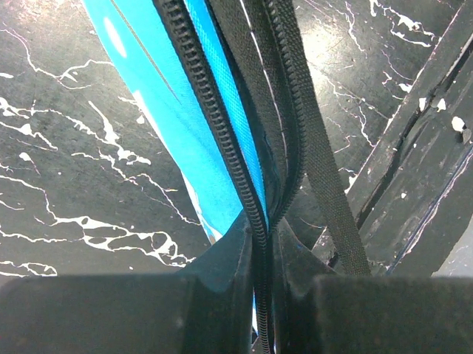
The bag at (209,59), left or right of the fingertips, and how much? In centimetres, please. Reply in plain English.
1.5 cm left.
